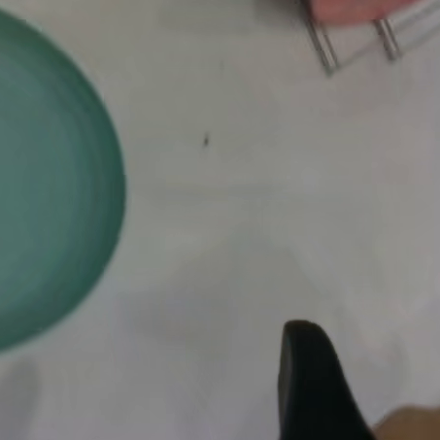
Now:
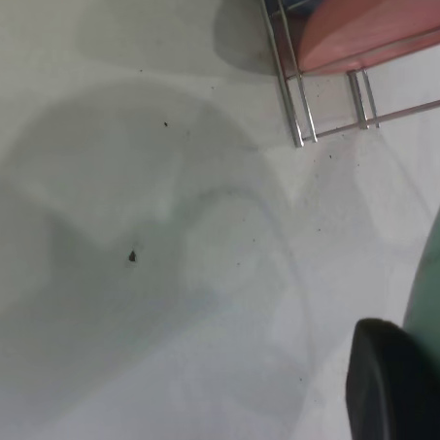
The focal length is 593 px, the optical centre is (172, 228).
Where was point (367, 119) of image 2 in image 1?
[388, 50]
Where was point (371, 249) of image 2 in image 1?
[404, 144]
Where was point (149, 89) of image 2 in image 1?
[211, 42]
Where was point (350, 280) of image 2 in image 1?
[383, 164]
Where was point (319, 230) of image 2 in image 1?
[351, 129]
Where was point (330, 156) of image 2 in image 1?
[359, 79]
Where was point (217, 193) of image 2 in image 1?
[263, 103]
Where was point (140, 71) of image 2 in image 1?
[204, 32]
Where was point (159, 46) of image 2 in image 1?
[216, 17]
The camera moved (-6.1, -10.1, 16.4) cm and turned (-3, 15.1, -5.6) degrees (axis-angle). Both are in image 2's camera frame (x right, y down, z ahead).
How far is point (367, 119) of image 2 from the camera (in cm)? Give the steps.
Same point in image 1: (388, 50)
Lens distortion: small
Without the rotation = (388, 50) rotated by (3, -15.1, 5.6) degrees = (242, 41)
Disparity in x = 242 - 367 = -125 px
Pixels from centre = 242 - 172 = 70 px
Depth = (focal length * move right - pixels from centre * move ahead) / disparity = (593 * (-6.1) - 70 * 16.4) / (-125) = (-3617.3 - 1148) / (-125) = -4765.3 / (-125) = 38.1 cm
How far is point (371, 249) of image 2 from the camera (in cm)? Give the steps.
Same point in image 1: (404, 144)
Lens distortion: small
Without the rotation = (404, 144) rotated by (3, -15.1, 5.6) degrees = (246, 133)
Disparity in x = 246 - 371 = -125 px
Pixels from centre = 246 - 172 = 74 px
Depth = (focal length * move right - pixels from centre * move ahead) / disparity = (593 * (-6.1) - 74 * 16.4) / (-125) = (-3617.3 - 1213.6) / (-125) = -4830.9 / (-125) = 38.6 cm
